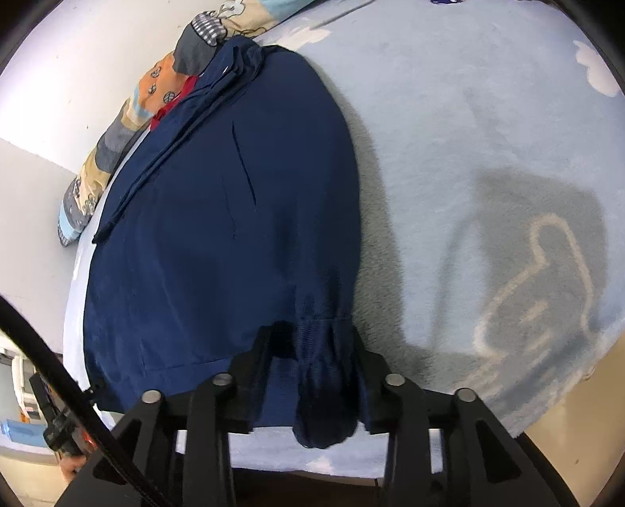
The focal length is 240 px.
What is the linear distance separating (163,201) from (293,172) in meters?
0.187

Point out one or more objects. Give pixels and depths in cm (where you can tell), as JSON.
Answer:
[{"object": "red cloth", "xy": [180, 96]}, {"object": "blanket", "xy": [489, 156], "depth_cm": 10.4}]

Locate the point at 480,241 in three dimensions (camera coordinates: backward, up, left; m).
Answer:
(-0.098, 0.007, -0.080)

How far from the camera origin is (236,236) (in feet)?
0.557

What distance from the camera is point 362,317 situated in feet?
0.375

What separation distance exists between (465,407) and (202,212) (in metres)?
0.226

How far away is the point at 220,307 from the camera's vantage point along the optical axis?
159 mm

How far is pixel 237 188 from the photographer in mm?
186

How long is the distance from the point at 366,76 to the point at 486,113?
0.108 metres

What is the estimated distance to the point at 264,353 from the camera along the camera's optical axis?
0.099 m

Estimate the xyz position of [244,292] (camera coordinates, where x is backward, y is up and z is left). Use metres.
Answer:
(-0.154, -0.025, 0.044)

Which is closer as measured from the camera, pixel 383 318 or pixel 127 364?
pixel 383 318

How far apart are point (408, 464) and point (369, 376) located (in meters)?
0.042

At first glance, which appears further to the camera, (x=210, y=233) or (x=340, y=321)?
(x=210, y=233)

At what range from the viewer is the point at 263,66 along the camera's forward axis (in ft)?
0.814

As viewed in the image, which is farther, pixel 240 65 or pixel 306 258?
pixel 240 65

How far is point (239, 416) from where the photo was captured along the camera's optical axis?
0.061m

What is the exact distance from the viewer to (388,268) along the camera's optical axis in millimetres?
116
